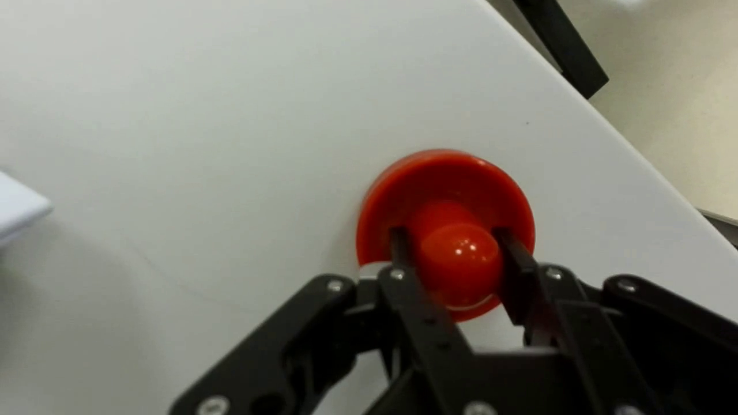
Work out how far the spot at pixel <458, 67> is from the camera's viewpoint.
The camera is separated from the spot at pixel <458, 67> by 0.179 metres.
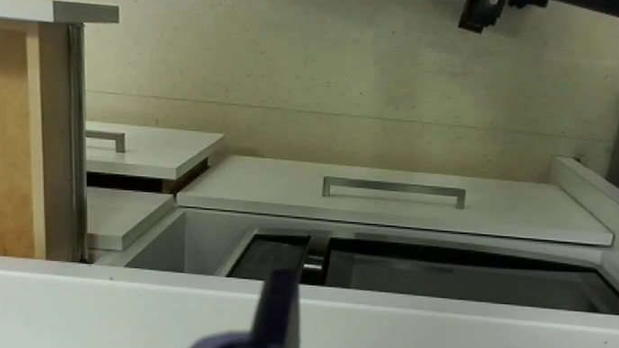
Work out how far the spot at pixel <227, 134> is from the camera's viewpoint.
The camera is separated from the spot at pixel <227, 134> by 1.535 metres.
